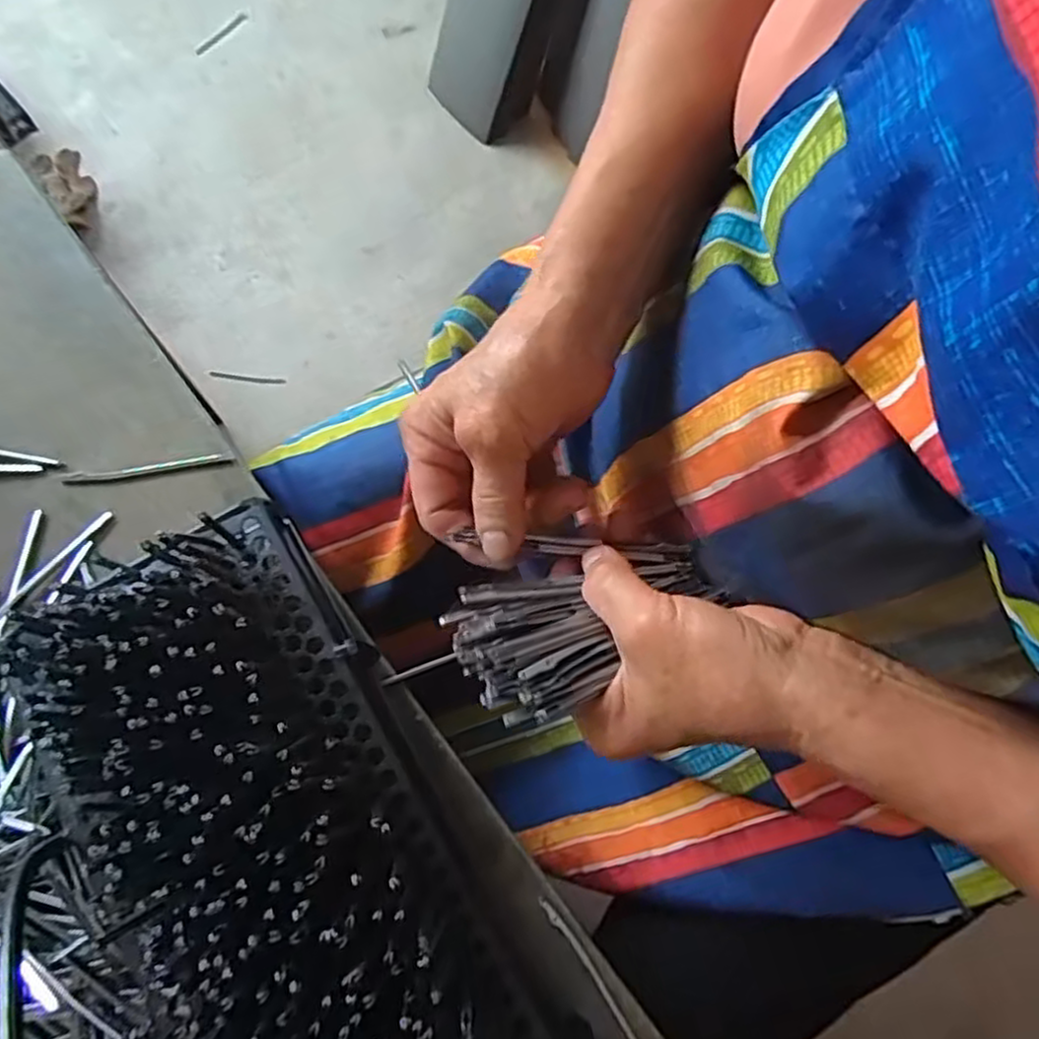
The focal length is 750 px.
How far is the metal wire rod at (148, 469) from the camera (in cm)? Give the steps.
Endpoints: (61, 482), (234, 459)
Real size ≈ 10.8 cm
Size in the image = √((234 - 61)² + (482 - 459)²) = 175 px
Depth = focal length · real size / size in the image = 750 · 10.8 / 175 = 46.3 cm
